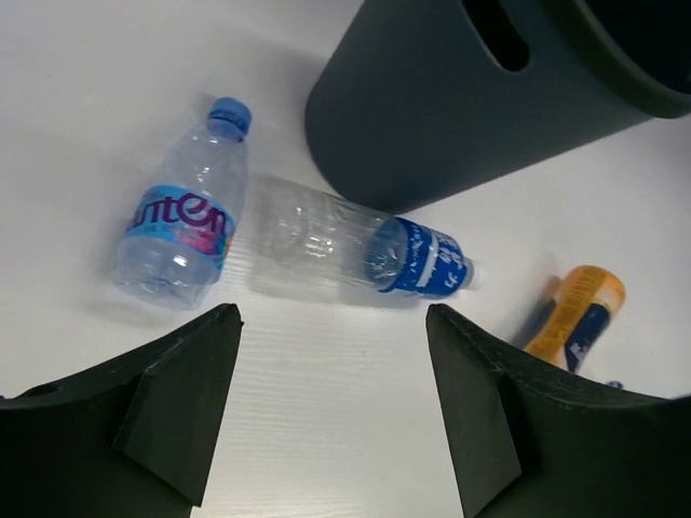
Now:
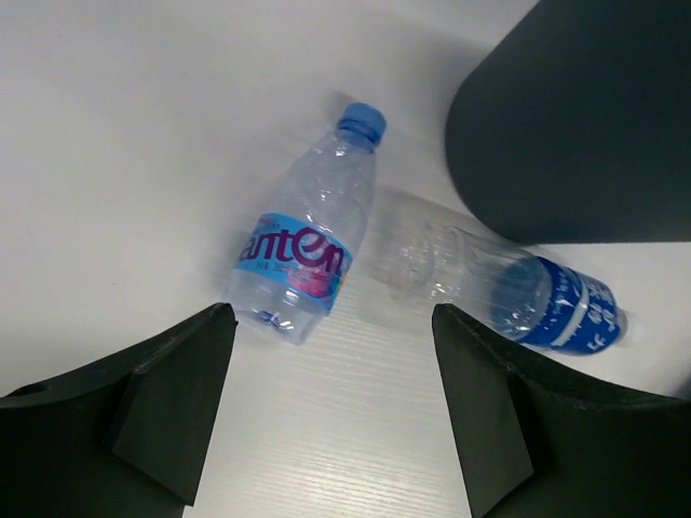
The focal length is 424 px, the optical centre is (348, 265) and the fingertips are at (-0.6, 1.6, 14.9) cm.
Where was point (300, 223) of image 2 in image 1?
[183, 190]
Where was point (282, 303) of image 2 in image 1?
[173, 263]
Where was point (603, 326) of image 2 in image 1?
[452, 265]
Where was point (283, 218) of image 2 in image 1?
[165, 188]
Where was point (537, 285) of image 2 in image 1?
[396, 237]
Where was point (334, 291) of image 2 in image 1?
[221, 252]
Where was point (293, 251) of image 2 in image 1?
[178, 214]
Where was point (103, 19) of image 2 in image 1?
out of view
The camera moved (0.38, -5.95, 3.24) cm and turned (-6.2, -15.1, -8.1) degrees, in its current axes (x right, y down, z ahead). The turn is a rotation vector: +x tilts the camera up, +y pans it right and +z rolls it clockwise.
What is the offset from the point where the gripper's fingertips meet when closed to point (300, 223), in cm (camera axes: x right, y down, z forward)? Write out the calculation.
Match in image 1: (183, 190)
Lens distortion: small
With the camera's turn undone = (183, 190) rotated by (6.2, 15.1, 8.1) degrees = (314, 133)
Disparity in y = 133 - 223 = -90 px
Pixels from centre = 133 - 265 = -132 px
Depth = (focal length * move down - pixels from centre * move ahead) / disparity = (424 * (-5.95) - (-132) * 3.24) / (-90) = (-2522.8 - (-427.68)) / (-90) = -2095.12 / (-90) = 23.3 cm
Right of the camera = (x - centre x) * depth / focal length = (300 - 348) * 23.3 / 424 = -2.6 cm
Down from the camera = (y - centre y) * depth / focal length = (223 - 265) * 23.3 / 424 = -2.3 cm
Offset = (right, down, depth) - fingertips = (-2.6, -2.3, 23.3) - (-0.6, 1.6, 14.9) = (-2.0, -3.9, 8.4) cm
Between the fingers? no
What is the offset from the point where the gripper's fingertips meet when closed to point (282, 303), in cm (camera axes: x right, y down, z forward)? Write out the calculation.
Match in image 1: (173, 263)
Lens distortion: small
With the camera's turn undone = (173, 263) rotated by (6.2, 15.1, 8.1) degrees = (297, 203)
Disparity in y = 203 - 303 = -100 px
Pixels from centre = 203 - 265 = -62 px
Depth = (focal length * move down - pixels from centre * move ahead) / disparity = (424 * (-5.95) - (-62) * 3.24) / (-100) = (-2522.8 - (-200.88)) / (-100) = -2321.92 / (-100) = 23.2 cm
Right of the camera = (x - centre x) * depth / focal length = (282 - 348) * 23.2 / 424 = -3.6 cm
Down from the camera = (y - centre y) * depth / focal length = (303 - 265) * 23.2 / 424 = 2.1 cm
Offset = (right, down, depth) - fingertips = (-3.6, 2.1, 23.2) - (-0.6, 1.6, 14.9) = (-3.0, 0.5, 8.3) cm
Between the fingers? no
